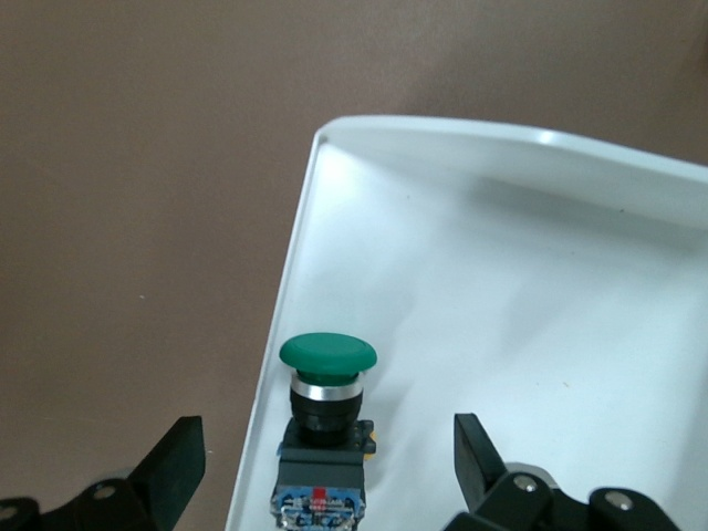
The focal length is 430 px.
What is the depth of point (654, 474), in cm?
20.0
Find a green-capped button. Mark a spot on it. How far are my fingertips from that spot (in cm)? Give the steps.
Where the fingertips would meet: pixel (328, 423), depth ≈ 16.4 cm
Green-capped button: pixel (328, 358), depth ≈ 16.1 cm
Ahead = object depth − fingertip depth = 16.1 − 16.4 = -0.3 cm
Right of the fingertips ≈ 0.0 cm
Down from the fingertips ≈ -2.5 cm
Total distance = √(ahead² + right² + down²) = √((-0.3)² + 0.0² + (-2.5)²) = 2.5 cm
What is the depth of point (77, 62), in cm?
26.0
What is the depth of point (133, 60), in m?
0.260
